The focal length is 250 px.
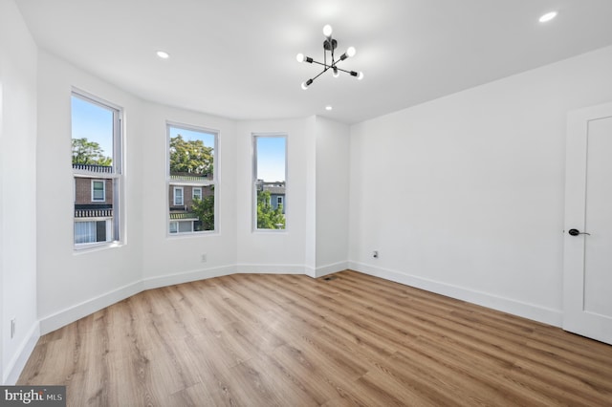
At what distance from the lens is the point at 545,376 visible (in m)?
1.93

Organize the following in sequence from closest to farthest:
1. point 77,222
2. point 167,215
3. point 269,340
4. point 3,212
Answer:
point 3,212, point 269,340, point 77,222, point 167,215

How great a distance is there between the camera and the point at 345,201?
4.91 meters

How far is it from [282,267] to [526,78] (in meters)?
4.30

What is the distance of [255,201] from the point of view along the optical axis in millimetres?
4680

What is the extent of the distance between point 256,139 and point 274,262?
2322mm

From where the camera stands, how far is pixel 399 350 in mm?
2277

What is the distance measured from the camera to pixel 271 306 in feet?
10.6

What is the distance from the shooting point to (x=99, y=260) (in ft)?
10.1

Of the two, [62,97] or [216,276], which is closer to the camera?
[62,97]

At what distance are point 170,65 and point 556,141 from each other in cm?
426

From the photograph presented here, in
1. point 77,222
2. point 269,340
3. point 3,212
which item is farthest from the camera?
point 77,222

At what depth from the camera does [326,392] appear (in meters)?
1.77

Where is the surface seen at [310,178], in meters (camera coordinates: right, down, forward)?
(0.08, -0.45, 4.51)

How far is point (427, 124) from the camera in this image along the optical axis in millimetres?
3805

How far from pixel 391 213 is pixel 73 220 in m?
4.31

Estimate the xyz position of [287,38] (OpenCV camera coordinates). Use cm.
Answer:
(-17, -150, 229)

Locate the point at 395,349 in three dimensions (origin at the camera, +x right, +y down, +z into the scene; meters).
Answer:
(0.81, 1.33, 2.29)

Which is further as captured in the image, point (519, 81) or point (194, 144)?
point (194, 144)

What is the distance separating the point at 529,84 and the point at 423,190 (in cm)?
171

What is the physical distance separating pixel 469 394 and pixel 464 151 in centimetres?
282

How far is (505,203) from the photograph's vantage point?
3.05 metres

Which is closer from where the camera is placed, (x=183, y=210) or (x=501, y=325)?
(x=501, y=325)
